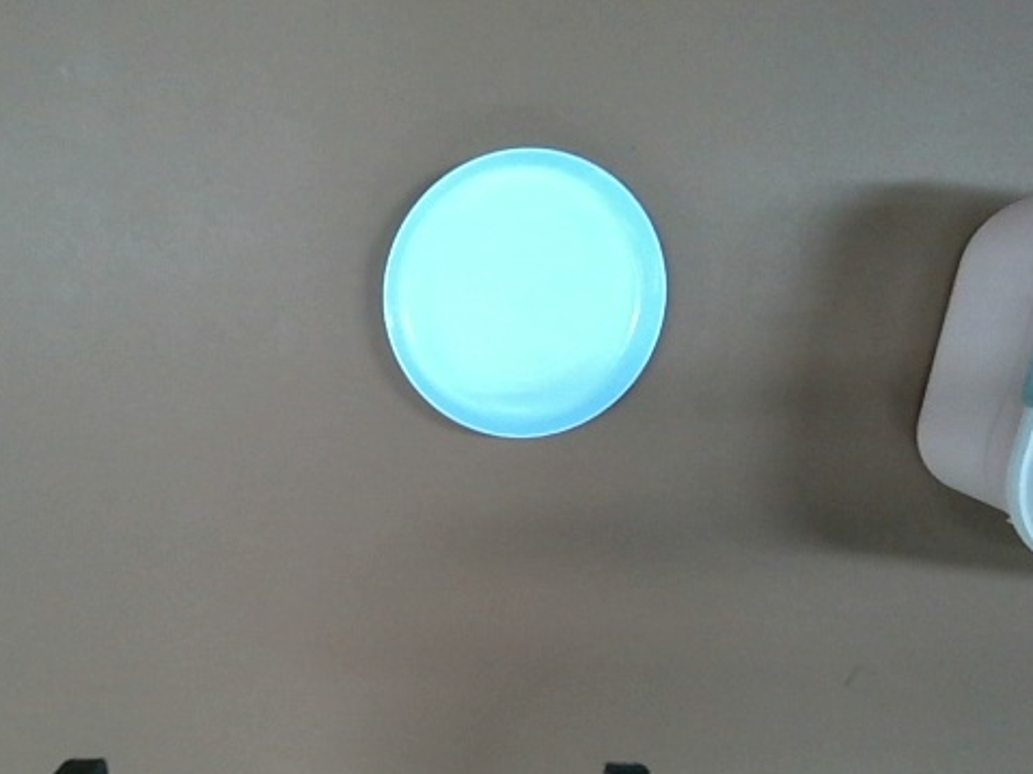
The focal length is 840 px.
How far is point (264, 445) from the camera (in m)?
0.587
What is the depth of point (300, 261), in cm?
55.9
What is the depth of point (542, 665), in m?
0.627
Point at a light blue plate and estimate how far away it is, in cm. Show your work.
Location: (522, 289)
Edges: (525, 149), (525, 436)
Size in the image = 436 - 149 = 287 px
True size: about 18.5 cm
Distance = focal length * true size / size in the image = 840 * 18.5 / 287 = 54.1 cm
